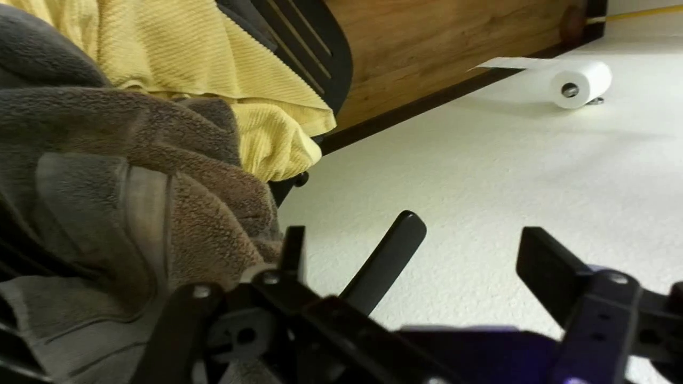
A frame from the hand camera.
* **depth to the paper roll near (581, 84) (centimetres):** 109
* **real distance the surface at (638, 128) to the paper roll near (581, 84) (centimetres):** 20
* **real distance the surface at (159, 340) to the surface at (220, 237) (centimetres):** 21
